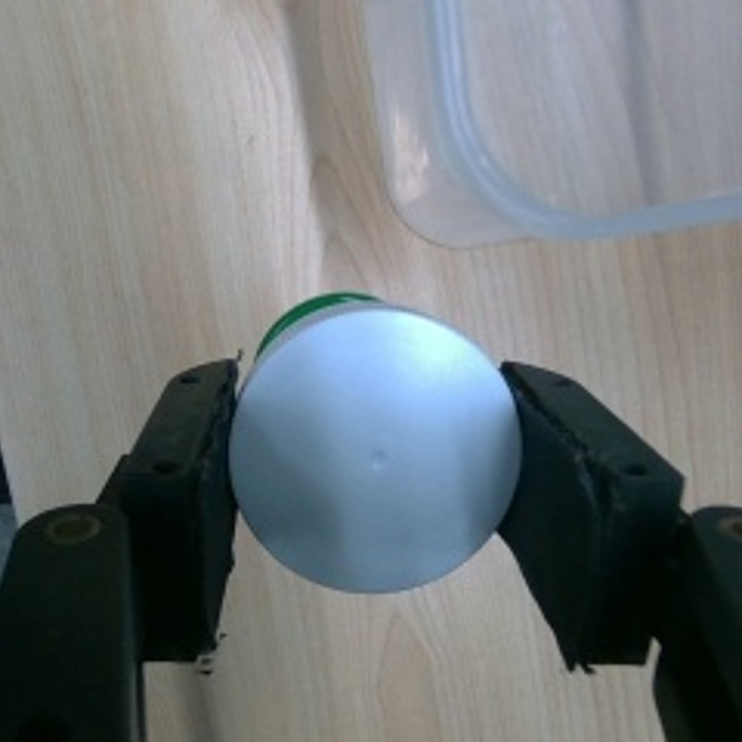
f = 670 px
What distance separates the small round container at (375,425) from the camera (cm)? Leave out the unit.
8.8

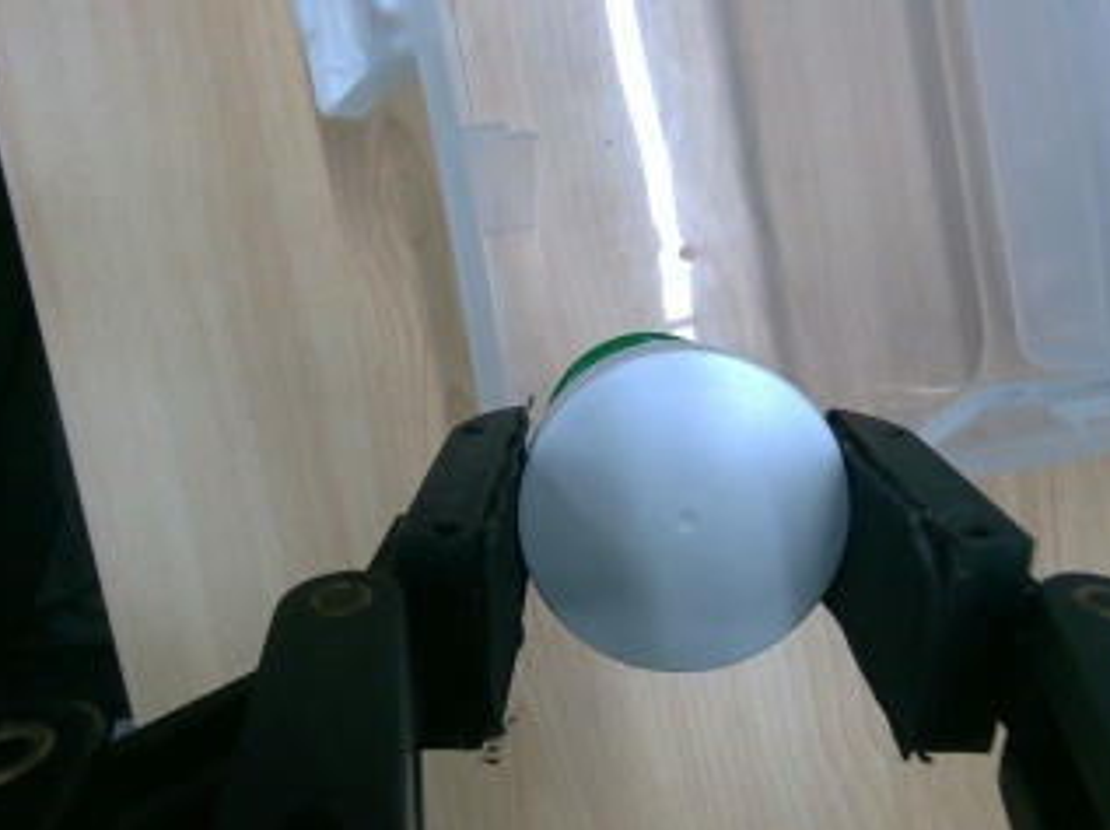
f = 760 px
What distance separates the small round container at (684,481) from the camera (cm)? Leave out the unit.
8.9

